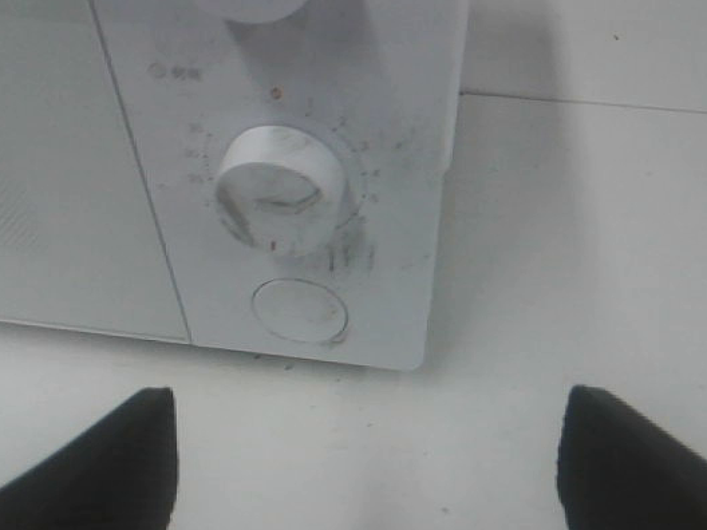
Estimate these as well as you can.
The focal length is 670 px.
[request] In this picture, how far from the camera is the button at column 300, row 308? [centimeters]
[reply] Measured from the camera, the button at column 300, row 308 is 24.5 cm away.
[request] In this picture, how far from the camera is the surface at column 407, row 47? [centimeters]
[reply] Measured from the camera, the surface at column 407, row 47 is 16.7 cm away.
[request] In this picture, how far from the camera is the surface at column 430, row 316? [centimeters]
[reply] Measured from the camera, the surface at column 430, row 316 is 30.7 cm away.
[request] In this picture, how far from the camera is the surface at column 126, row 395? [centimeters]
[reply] Measured from the camera, the surface at column 126, row 395 is 27.5 cm away.
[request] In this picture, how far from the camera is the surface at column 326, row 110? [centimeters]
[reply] Measured from the camera, the surface at column 326, row 110 is 18.4 cm away.
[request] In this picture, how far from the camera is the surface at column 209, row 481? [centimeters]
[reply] Measured from the camera, the surface at column 209, row 481 is 24.9 cm away.
